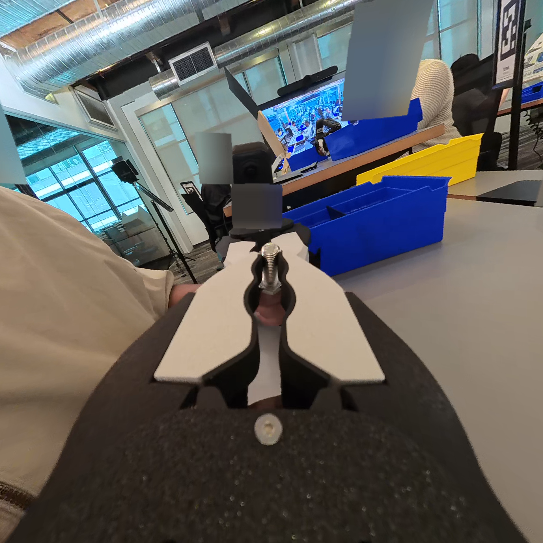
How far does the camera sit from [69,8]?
2.680 meters

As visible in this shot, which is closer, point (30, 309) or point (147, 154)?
point (30, 309)

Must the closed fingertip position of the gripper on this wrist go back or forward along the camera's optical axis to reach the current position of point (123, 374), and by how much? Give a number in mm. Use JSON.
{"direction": "back", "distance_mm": 79}

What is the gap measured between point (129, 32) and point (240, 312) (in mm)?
3808

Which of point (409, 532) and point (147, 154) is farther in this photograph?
point (147, 154)

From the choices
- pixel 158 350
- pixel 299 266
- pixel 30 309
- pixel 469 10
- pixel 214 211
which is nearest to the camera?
pixel 158 350

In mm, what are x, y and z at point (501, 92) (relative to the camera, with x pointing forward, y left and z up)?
(1042, -1053, 817)

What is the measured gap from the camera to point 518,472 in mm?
133

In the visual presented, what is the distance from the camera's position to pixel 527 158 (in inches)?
98.34

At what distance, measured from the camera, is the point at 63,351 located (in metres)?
0.229

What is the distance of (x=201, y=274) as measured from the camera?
3.342m

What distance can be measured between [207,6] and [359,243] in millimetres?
3589

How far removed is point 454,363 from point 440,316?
0.065m

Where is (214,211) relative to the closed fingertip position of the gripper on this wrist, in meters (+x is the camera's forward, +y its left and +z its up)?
(2.134, 0.572, 0.594)

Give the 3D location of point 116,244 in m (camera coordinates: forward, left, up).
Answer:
(4.238, 2.875, 0.508)

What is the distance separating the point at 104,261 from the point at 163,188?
5.299 metres

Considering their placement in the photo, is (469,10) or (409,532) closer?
(409,532)

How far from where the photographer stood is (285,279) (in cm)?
10.2

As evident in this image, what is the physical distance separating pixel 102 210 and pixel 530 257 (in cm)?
551.8

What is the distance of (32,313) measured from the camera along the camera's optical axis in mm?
222

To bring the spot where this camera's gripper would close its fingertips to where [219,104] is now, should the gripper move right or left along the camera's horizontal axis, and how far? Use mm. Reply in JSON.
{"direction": "left", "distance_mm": 988}

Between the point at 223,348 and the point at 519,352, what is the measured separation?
0.840 ft

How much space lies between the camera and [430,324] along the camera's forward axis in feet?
0.810

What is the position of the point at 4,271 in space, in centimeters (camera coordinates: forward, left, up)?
(22.1, 25.9, 0.0)

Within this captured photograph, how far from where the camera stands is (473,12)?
406.8 centimetres

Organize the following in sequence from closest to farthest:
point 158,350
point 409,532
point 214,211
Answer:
point 409,532
point 158,350
point 214,211

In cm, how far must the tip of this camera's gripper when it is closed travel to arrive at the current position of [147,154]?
541.9
